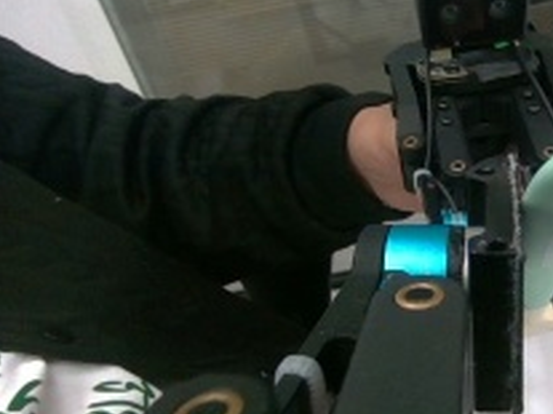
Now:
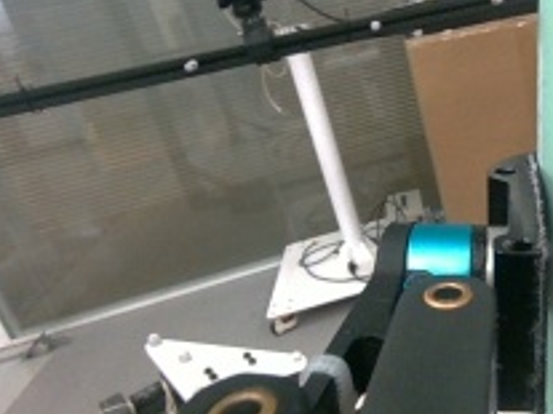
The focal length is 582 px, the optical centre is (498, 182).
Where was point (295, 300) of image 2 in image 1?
hidden
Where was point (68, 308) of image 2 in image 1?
hidden
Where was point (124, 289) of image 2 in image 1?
hidden
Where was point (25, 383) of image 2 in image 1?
hidden
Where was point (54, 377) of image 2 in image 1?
hidden
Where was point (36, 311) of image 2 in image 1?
hidden
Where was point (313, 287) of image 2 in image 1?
hidden
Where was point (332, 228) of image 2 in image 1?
hidden
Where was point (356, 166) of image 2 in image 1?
hidden
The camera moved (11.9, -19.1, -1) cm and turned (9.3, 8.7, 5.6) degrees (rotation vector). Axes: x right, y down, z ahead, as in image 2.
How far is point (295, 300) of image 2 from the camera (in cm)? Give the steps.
Match in image 1: hidden, so can't triangulate
Depth ≈ 202.4 cm
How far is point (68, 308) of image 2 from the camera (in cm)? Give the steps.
Match in image 1: hidden, so can't triangulate
Depth ≈ 226.5 cm
